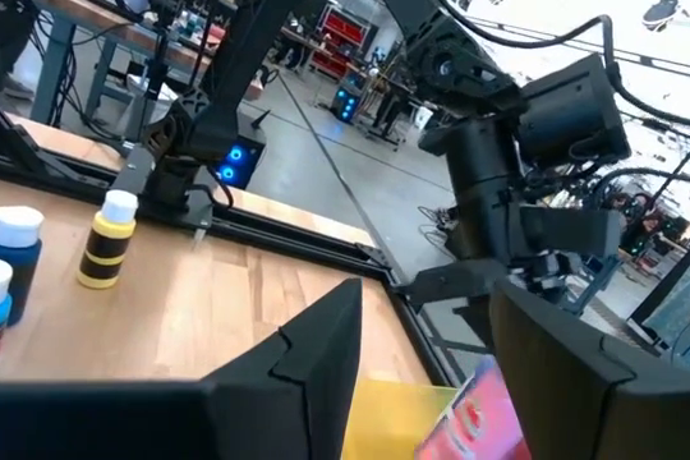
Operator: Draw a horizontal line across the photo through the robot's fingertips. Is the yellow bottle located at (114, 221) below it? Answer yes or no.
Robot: no
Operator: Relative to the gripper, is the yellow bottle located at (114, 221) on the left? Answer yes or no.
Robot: yes
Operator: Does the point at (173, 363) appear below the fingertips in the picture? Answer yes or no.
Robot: yes
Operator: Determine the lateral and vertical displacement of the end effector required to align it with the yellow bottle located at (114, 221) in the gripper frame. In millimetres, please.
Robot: 271 millimeters left; 76 millimeters down
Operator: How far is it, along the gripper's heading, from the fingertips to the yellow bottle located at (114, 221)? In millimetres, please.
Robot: 266 millimeters
